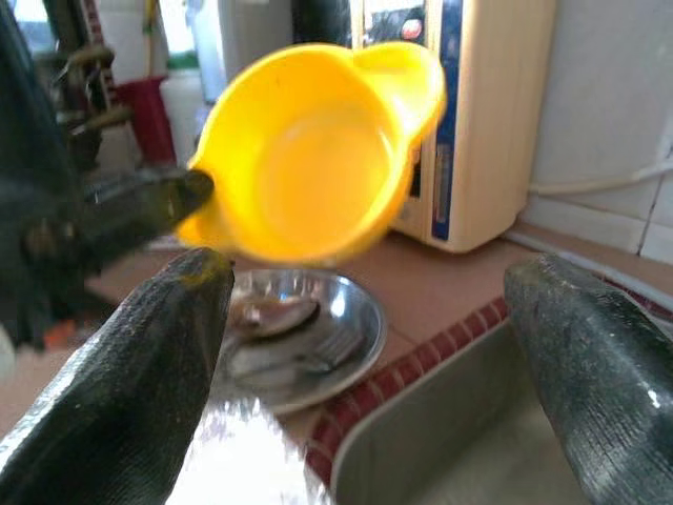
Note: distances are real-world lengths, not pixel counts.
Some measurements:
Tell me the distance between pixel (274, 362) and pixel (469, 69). 26.8 cm.
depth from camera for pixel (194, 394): 7.4 cm.
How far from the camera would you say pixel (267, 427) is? 19.7 cm.
